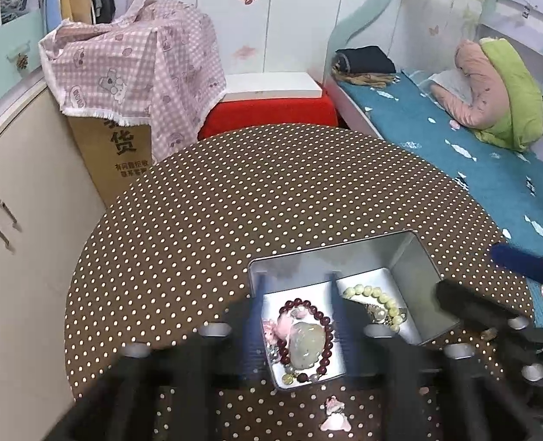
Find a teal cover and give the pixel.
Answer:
[493,166]

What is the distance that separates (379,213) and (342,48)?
1.468 meters

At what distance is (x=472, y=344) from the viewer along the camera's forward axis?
19.7 cm

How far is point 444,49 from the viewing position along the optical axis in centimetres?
129.2

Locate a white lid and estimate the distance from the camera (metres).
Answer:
(272, 85), 1.300 metres

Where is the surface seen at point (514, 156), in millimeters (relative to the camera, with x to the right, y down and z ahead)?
(1295, -343, 966)

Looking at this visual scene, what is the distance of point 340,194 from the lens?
33.1 cm

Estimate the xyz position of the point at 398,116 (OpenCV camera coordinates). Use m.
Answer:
(0.578, -0.480, 1.071)

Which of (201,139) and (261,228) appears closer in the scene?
(261,228)

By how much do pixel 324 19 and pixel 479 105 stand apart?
983mm

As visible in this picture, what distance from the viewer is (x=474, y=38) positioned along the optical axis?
1190 millimetres

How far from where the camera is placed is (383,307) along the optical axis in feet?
0.752

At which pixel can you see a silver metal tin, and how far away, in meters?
[406,265], 0.225 meters

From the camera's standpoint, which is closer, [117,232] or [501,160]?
[117,232]

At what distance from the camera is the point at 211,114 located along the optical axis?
3.974ft

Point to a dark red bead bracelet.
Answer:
(324, 321)

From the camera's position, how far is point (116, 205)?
314mm

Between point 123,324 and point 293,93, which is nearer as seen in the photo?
point 123,324

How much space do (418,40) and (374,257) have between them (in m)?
1.821

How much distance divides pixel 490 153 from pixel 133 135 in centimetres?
158.4

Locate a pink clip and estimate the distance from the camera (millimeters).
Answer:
(286, 324), 223 millimeters

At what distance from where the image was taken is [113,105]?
0.710 m

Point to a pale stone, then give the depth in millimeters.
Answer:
(309, 341), 210 millimeters
